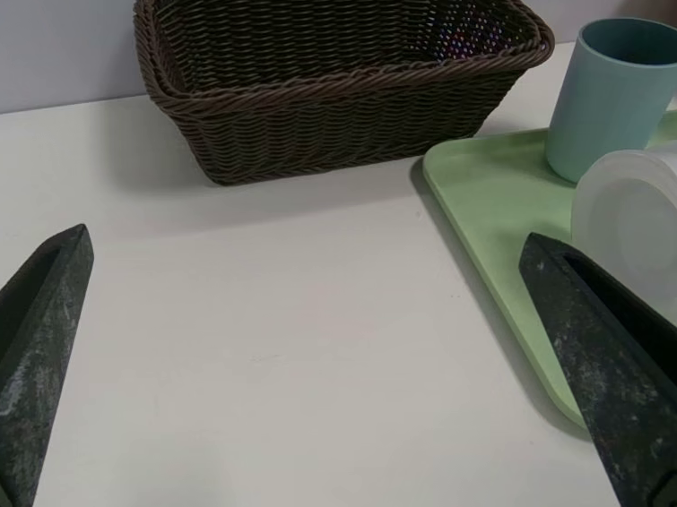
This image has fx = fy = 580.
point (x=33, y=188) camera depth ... 18.0 inches
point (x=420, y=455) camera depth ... 12.2 inches
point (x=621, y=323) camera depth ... 4.0 inches
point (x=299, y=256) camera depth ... 16.2 inches
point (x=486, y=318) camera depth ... 14.9 inches
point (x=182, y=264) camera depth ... 15.8 inches
